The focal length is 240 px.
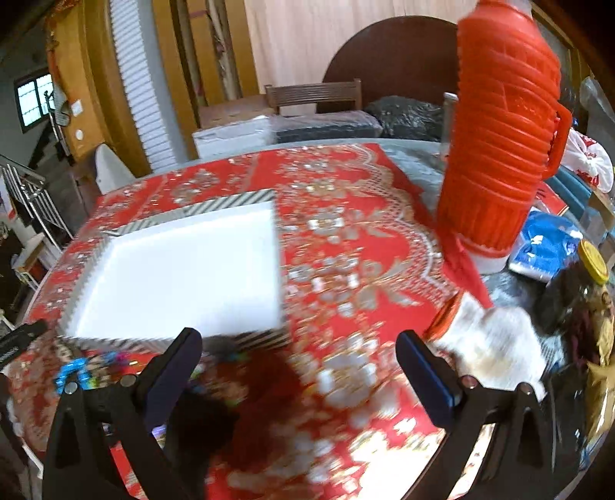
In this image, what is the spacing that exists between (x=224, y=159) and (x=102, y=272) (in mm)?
413

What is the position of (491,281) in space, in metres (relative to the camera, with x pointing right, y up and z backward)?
(0.246, -0.023, -0.221)

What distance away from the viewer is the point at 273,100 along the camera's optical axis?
77.9cm

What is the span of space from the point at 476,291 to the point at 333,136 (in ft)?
1.929

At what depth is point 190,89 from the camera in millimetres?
843

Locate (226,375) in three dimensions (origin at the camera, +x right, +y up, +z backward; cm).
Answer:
(-6.3, -9.9, -18.6)

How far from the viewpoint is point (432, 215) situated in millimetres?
281

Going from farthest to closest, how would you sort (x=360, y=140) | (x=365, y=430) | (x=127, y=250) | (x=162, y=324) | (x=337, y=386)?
(x=360, y=140), (x=127, y=250), (x=162, y=324), (x=337, y=386), (x=365, y=430)

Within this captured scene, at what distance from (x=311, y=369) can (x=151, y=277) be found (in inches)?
9.60

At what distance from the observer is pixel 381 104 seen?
2.111 feet

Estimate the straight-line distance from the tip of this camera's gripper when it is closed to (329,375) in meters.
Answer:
0.079

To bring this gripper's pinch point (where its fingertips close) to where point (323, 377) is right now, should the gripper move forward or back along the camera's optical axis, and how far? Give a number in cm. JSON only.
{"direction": "forward", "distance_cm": 4.8}

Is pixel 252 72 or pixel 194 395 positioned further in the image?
pixel 252 72

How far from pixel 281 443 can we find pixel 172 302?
0.195m

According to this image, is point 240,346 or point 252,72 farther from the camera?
point 252,72

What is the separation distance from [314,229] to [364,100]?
909 millimetres

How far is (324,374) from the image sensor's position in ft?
0.587

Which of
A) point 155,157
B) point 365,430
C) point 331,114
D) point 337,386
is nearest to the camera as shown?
point 365,430

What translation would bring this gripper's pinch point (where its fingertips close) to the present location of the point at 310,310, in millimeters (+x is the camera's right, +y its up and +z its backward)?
(12, -9, -97)

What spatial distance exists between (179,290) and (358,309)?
0.677ft

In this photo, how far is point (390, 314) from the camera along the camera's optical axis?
21.0 centimetres

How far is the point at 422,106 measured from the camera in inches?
23.90

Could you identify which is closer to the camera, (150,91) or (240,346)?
(240,346)

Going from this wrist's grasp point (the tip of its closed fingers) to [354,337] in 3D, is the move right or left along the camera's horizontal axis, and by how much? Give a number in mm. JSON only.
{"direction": "right", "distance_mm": 50}

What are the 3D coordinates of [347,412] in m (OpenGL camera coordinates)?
(0.039, -0.116, -0.154)

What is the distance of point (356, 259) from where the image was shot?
264 mm

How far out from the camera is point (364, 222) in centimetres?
31.0
